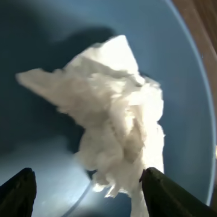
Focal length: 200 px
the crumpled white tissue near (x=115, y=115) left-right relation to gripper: right
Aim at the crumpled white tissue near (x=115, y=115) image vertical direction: up
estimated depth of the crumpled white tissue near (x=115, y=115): 3.8 inches
